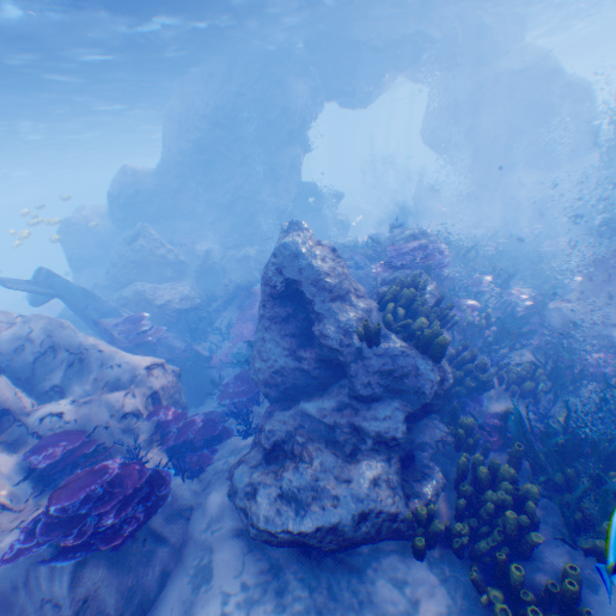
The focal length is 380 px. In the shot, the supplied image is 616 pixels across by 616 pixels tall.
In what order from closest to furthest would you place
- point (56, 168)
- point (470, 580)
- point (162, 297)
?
point (470, 580), point (162, 297), point (56, 168)

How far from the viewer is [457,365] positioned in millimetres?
8545

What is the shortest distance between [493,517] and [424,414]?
5.96 feet

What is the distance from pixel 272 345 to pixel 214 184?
1788 centimetres

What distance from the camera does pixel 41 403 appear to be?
8.50 meters

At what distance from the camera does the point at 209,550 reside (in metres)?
5.67

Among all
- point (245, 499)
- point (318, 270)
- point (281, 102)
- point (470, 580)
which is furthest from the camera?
point (281, 102)

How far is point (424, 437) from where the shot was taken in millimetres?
6690

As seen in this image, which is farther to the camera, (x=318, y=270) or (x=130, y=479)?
(x=318, y=270)

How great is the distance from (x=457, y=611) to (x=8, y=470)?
713 centimetres

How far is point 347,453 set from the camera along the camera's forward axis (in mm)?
6124

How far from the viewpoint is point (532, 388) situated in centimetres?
845

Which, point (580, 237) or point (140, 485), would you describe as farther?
point (580, 237)

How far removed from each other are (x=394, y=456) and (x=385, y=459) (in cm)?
18

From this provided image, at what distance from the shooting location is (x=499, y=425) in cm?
674

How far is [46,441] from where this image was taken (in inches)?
269

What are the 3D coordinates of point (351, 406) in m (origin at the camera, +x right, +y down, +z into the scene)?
(0.74, 1.72, 6.90)

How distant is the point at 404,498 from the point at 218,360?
11024 millimetres

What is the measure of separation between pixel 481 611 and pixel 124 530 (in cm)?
469

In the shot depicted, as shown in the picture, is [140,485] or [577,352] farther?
[577,352]

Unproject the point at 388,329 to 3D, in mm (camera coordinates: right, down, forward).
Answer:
(1518, 401, 7473)

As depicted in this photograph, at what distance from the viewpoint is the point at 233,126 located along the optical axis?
22.3m

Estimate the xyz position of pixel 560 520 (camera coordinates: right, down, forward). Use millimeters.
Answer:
(3487, 2948, 5634)
